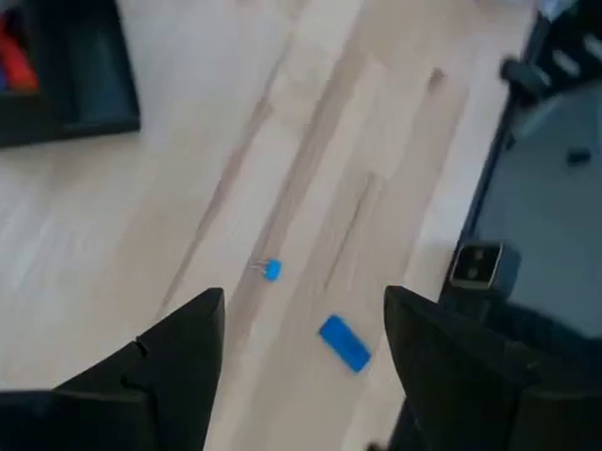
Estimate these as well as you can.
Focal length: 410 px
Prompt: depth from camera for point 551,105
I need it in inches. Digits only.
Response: 18.6

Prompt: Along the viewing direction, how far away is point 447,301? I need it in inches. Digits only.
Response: 15.3

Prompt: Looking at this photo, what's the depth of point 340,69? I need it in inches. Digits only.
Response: 14.5

